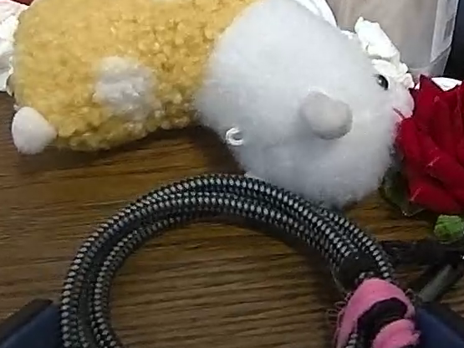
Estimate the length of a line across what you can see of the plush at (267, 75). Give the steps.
True size: about 13.3 cm
Edges: (15, 33), (409, 99)
Size in the image = sqrt((409 - 15)^2 + (99 - 33)^2) = 399 px
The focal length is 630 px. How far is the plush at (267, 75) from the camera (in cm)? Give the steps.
Depth = focal length * true size / size in the image = 630 * 13.3 / 399 = 21.0 cm
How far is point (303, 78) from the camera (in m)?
0.184
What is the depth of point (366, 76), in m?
0.195
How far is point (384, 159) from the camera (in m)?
0.186
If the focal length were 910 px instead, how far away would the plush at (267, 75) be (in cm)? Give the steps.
Depth = focal length * true size / size in the image = 910 * 13.3 / 399 = 30.3 cm
